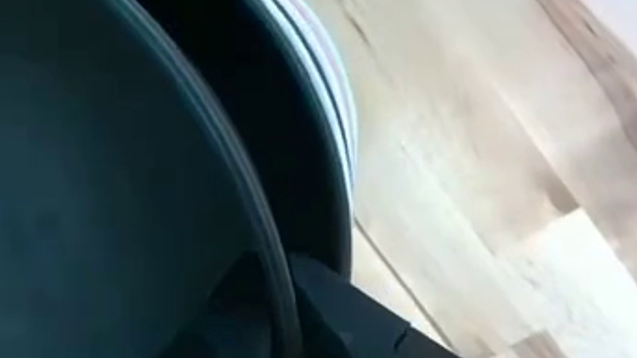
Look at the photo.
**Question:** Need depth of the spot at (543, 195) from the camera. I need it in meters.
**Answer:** 0.292 meters.

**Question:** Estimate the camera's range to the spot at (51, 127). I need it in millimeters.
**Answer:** 113 millimeters.

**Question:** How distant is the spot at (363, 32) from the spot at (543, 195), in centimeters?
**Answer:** 11.1 centimeters.

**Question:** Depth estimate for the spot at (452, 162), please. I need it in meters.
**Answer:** 0.292 meters.

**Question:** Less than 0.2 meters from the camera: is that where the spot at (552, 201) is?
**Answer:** No.

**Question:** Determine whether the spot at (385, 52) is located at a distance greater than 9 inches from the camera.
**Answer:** Yes.

